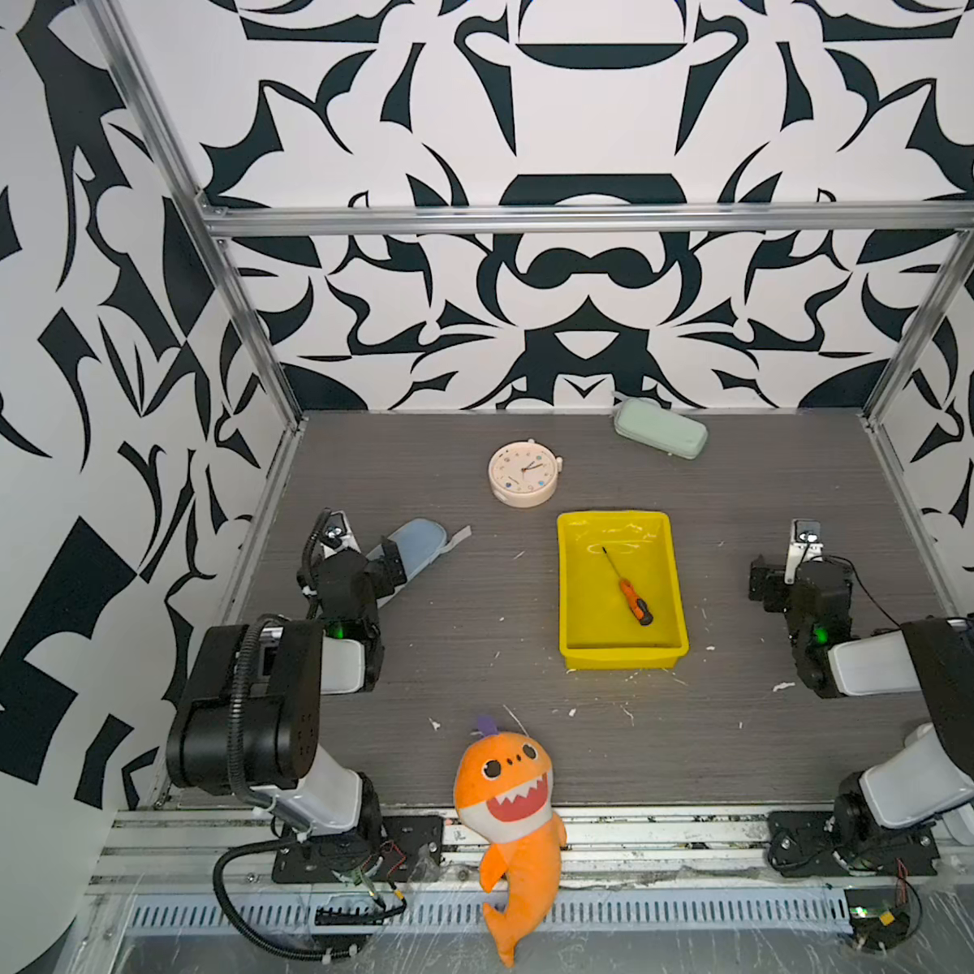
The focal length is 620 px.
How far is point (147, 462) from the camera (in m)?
0.857
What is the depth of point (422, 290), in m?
1.075
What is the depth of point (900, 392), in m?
1.199
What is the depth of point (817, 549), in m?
0.844
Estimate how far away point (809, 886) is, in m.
0.725
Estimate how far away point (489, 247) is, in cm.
101.2
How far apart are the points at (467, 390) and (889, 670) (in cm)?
90.0
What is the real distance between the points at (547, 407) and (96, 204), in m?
0.777
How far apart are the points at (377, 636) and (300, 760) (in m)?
0.273
